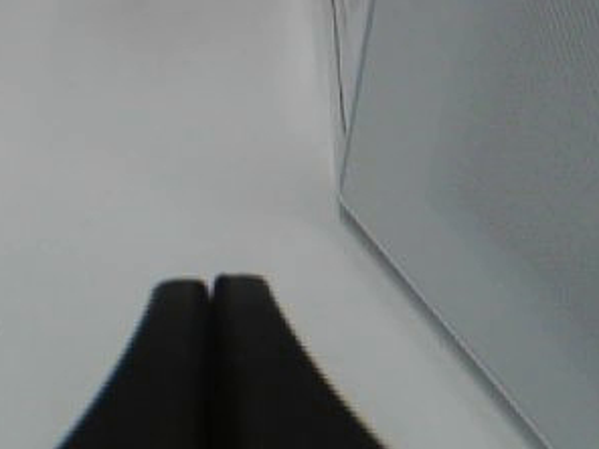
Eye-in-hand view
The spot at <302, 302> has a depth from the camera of 0.401 m.
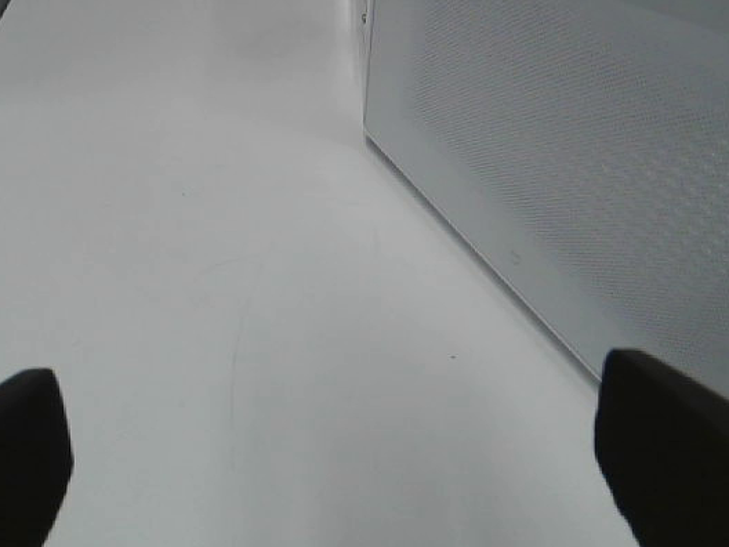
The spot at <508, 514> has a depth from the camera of 0.359 m.
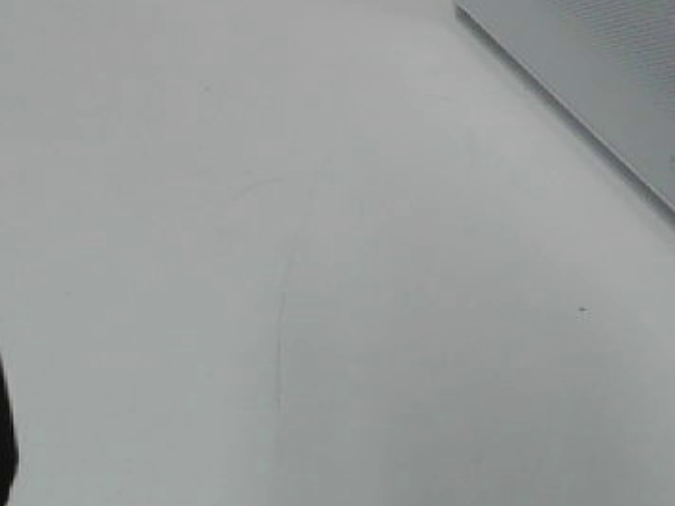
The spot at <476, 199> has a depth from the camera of 0.463 m.
